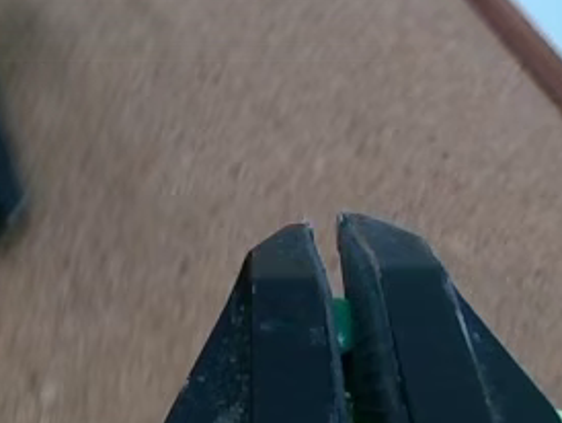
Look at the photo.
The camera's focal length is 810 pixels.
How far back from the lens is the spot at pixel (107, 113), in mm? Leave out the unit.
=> 214
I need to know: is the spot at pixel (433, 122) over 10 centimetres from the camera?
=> yep
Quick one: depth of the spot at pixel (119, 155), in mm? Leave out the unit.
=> 205
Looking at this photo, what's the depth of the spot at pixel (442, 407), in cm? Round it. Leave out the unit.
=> 7
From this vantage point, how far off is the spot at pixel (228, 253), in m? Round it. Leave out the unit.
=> 0.19
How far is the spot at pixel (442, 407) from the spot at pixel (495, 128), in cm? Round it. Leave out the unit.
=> 20
